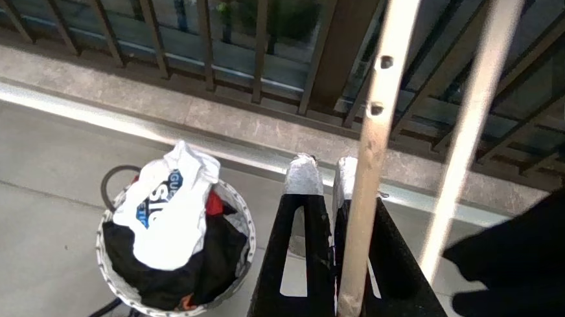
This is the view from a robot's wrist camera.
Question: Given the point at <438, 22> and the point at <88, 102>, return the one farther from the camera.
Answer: I'd go with the point at <88, 102>.

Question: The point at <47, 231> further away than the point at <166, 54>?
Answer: yes

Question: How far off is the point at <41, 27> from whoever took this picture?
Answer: Around 3.8 feet.

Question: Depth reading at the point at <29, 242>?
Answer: Roughly 4.3 feet.

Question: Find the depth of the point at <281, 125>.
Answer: I'd estimate 3.9 feet.

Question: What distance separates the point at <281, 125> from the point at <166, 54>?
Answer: That's roughly 1.2 feet.

